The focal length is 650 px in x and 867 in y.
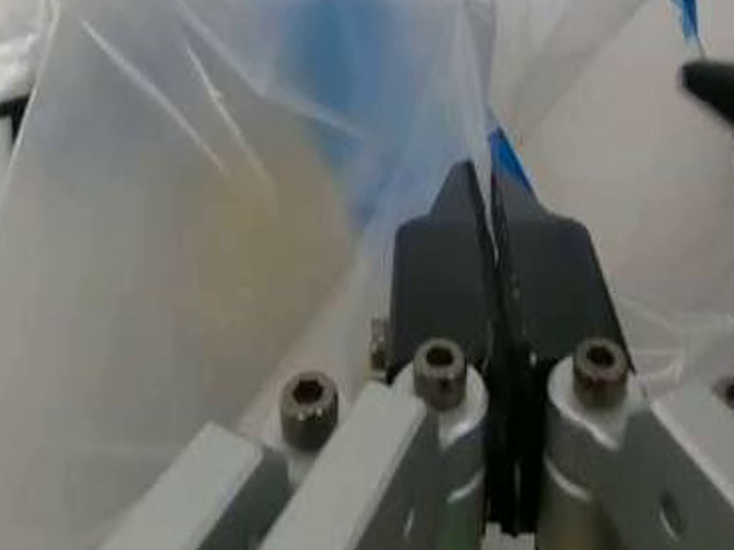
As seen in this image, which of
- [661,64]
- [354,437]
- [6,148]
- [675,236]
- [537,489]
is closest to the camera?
[354,437]

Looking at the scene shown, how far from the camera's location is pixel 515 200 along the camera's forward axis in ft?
0.40

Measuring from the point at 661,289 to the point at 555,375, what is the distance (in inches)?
25.00

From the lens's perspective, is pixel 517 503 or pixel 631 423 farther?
pixel 517 503

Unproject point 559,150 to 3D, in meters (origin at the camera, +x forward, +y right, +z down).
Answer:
(0.478, 0.147, -0.071)

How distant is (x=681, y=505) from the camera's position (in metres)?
0.07

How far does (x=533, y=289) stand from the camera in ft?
0.34

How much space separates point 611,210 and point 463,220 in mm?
474

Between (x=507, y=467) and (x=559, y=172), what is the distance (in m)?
0.42

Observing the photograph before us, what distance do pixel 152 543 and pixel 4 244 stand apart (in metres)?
0.24

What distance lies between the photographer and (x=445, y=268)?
10.9 cm

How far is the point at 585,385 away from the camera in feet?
0.28

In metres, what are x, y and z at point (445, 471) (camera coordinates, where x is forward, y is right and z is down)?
(0.087, 0.011, 0.019)

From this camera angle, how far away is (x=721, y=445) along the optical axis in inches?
2.75

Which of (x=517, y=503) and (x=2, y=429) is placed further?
(x=2, y=429)

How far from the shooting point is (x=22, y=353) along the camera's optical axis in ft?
0.94

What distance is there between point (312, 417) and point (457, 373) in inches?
0.78

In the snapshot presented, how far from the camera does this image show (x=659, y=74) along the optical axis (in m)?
0.51

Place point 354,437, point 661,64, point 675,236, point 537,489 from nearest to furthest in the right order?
1. point 354,437
2. point 537,489
3. point 661,64
4. point 675,236

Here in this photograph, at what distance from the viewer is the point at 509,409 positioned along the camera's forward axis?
97mm

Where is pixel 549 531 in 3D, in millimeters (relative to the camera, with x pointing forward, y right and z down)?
(94, 27, 28)

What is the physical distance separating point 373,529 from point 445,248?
5.0 centimetres

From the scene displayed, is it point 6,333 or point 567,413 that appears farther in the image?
point 6,333
